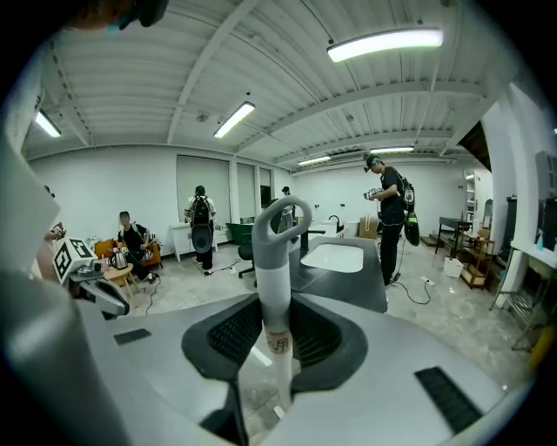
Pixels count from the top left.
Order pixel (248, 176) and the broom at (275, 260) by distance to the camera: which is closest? broom at (275, 260)
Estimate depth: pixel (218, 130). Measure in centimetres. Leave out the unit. 201.0
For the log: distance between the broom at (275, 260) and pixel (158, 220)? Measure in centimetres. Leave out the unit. 358.5
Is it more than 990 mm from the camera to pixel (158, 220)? Yes.
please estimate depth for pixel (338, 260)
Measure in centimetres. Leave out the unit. 62.3
